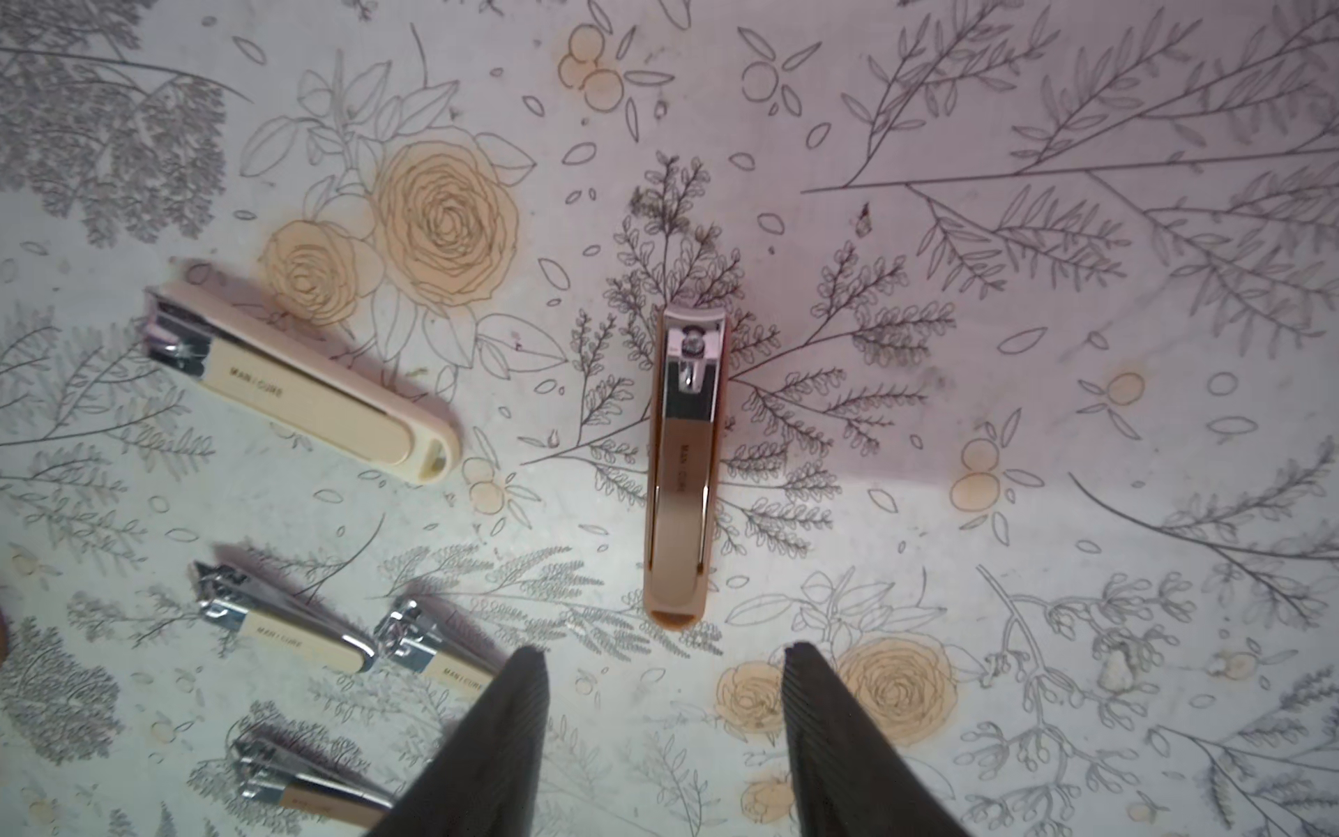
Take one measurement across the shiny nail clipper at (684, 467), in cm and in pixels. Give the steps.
Physical span ≈ 1.7 cm
Edge pixels: (649, 465), (716, 470)
Span in pixels = √((716 − 649)² + (470 − 465)²) = 67 px
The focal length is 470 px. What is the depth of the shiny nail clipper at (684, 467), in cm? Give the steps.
Distance = focal length × physical span ÷ span in pixels = 470 × 1.7 ÷ 67 = 11.9 cm
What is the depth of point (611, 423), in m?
0.134
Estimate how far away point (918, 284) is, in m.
0.120
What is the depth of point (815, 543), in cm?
13.8
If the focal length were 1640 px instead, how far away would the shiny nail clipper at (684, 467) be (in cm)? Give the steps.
Distance = focal length × physical span ÷ span in pixels = 1640 × 1.7 ÷ 67 = 41.6 cm
